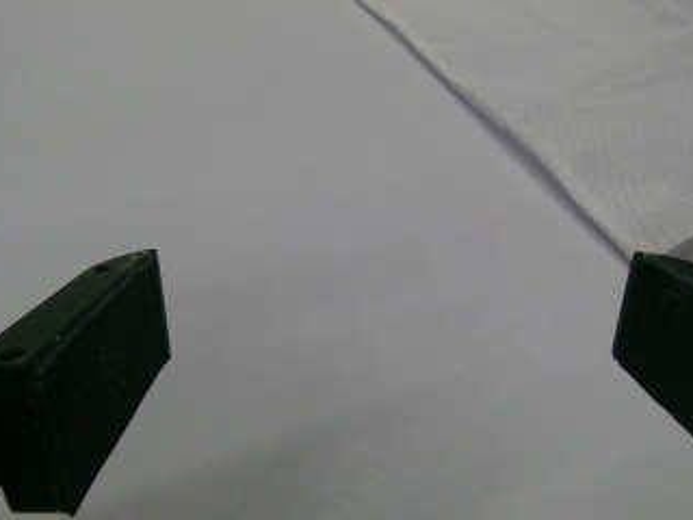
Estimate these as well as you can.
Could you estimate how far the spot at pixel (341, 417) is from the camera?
~6.0 in.

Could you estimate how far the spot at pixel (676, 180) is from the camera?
~10.2 in.

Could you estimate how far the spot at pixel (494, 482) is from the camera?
~5.7 in.

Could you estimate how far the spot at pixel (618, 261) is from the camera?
~8.3 in.

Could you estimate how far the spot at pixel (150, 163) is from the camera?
~8.6 in.

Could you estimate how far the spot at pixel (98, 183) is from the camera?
~8.2 in.

